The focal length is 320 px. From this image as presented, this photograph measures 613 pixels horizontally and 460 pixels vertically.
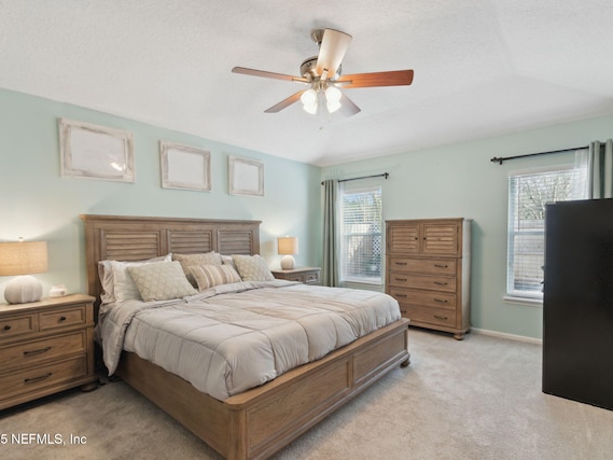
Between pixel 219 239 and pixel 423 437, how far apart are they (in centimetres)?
320

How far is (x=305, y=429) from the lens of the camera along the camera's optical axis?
204cm

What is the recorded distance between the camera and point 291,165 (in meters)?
5.41

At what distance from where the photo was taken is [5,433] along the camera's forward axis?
220 centimetres

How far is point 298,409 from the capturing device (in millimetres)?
2029

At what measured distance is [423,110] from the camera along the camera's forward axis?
3.96 m

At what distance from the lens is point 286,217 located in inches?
209

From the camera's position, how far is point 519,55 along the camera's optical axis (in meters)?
2.77

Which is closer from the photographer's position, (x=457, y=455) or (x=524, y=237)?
(x=457, y=455)

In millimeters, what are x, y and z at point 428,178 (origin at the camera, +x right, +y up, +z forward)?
(1806, 767, 4638)

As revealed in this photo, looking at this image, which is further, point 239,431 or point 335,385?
point 335,385

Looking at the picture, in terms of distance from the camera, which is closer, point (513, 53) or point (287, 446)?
point (287, 446)

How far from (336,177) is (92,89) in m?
3.71

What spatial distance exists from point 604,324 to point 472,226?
204cm

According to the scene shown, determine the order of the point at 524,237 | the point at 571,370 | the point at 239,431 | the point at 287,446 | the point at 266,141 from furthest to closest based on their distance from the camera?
the point at 266,141
the point at 524,237
the point at 571,370
the point at 287,446
the point at 239,431

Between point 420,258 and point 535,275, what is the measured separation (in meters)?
1.34

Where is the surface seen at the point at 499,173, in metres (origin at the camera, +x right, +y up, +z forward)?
(2.48, 0.72, 4.00)

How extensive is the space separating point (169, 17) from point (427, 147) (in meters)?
3.60

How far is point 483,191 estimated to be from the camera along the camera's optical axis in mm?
4136

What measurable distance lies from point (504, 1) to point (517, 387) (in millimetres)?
3017

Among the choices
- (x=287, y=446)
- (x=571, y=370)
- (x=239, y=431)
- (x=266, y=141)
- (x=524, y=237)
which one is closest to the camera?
(x=239, y=431)

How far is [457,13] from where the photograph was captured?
2.31 m

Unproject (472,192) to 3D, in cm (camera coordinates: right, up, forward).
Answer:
(225, 51, 423)
